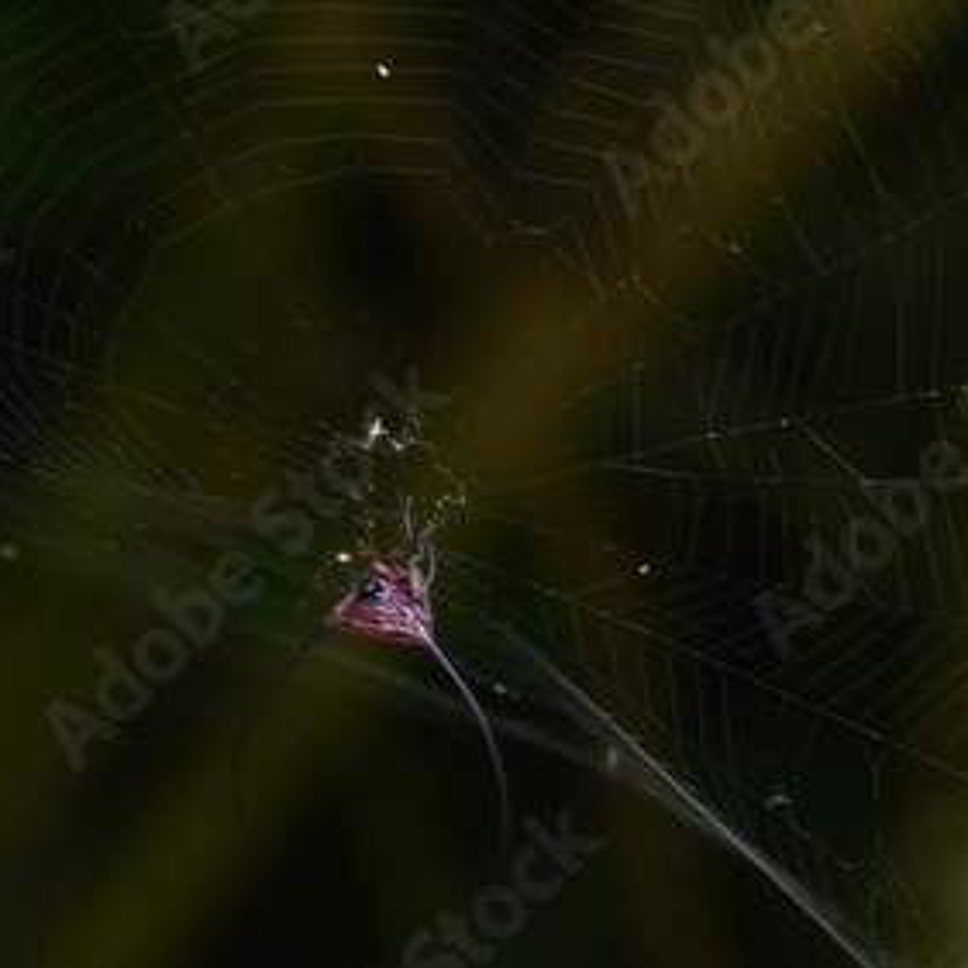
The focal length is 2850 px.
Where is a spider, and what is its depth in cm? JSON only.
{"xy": [397, 625], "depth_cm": 24.7}
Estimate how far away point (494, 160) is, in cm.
28.5
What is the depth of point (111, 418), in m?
0.265
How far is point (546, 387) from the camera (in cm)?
29.1
